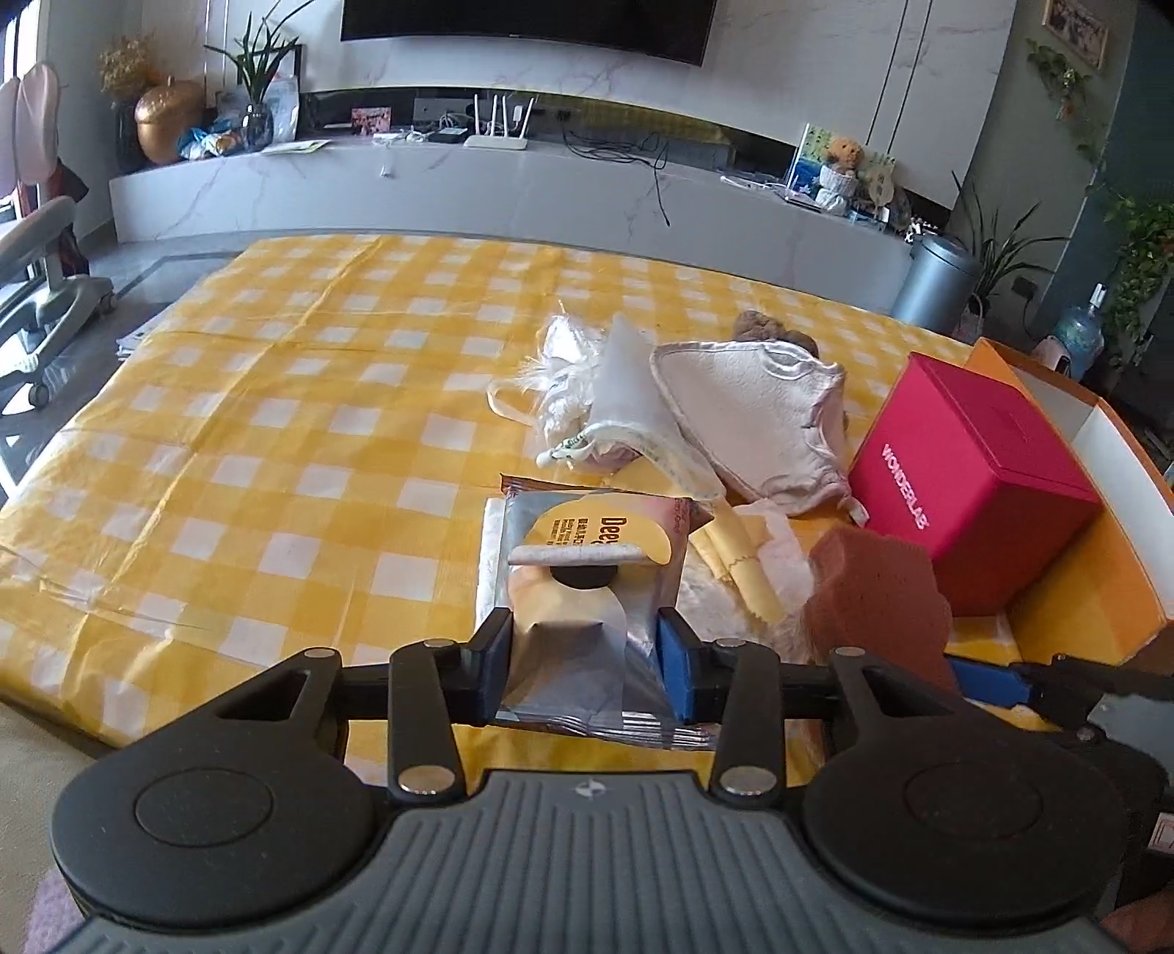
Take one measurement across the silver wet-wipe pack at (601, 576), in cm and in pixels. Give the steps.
Real size ≈ 6.5 cm
Endpoints: (590, 735), (608, 490)
Size in pixels = √((608 − 590)² + (735 − 490)²) = 246 px
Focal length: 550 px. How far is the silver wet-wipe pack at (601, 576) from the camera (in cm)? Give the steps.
Distance from the camera = focal length × real size ÷ size in pixels = 550 × 6.5 ÷ 246 = 14.5 cm
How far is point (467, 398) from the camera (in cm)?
35.8
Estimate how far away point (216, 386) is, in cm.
32.9
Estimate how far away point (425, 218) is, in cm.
152.3
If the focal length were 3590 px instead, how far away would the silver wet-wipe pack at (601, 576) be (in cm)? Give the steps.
Distance from the camera = focal length × real size ÷ size in pixels = 3590 × 6.5 ÷ 246 = 94.9 cm
